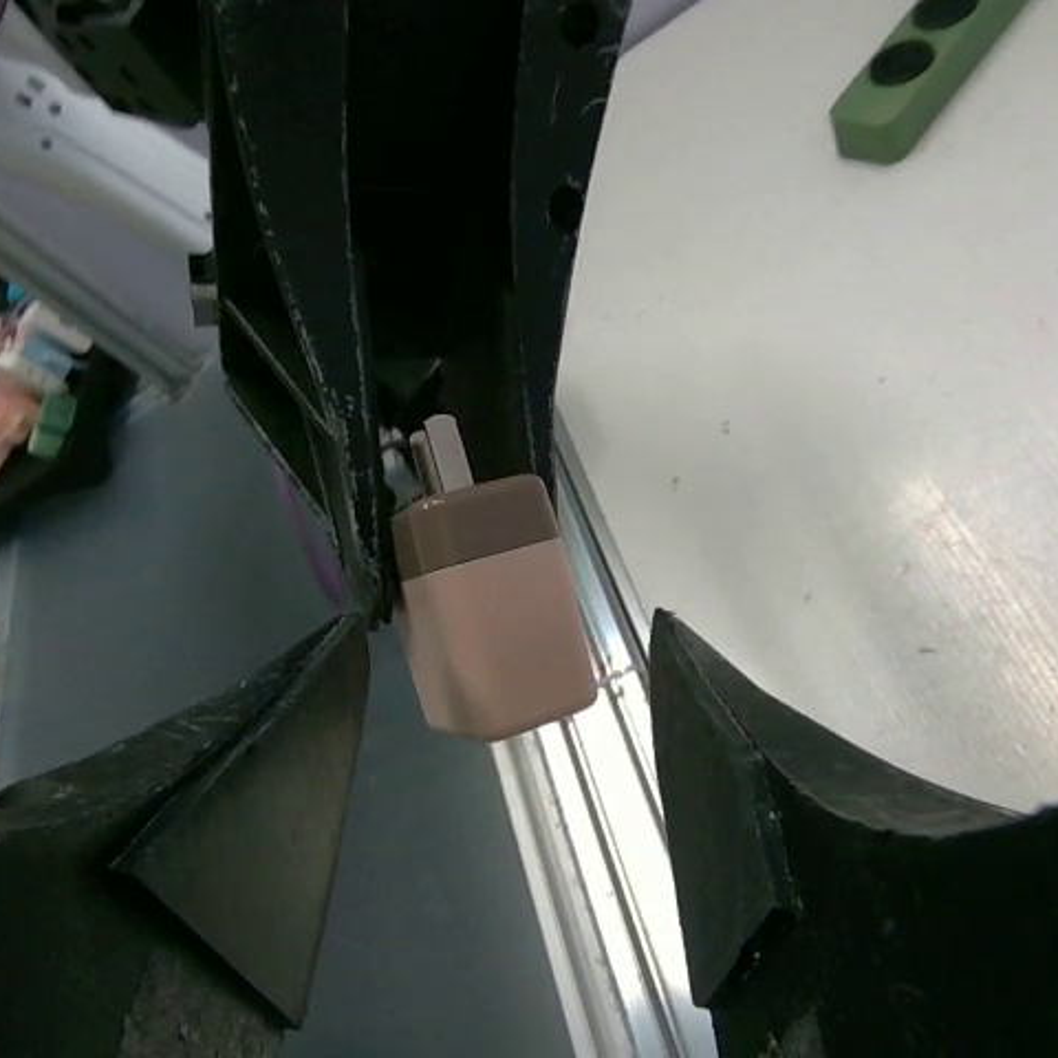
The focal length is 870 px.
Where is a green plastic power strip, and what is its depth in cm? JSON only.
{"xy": [931, 54], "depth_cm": 49.0}
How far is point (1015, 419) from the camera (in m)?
0.400
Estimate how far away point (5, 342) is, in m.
0.891
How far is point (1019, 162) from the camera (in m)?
0.464
